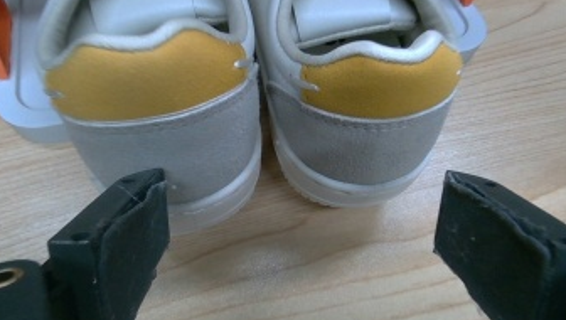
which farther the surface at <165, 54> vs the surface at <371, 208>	The surface at <371, 208>.
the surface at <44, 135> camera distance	6.1 inches.
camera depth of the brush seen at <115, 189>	Not in this picture.
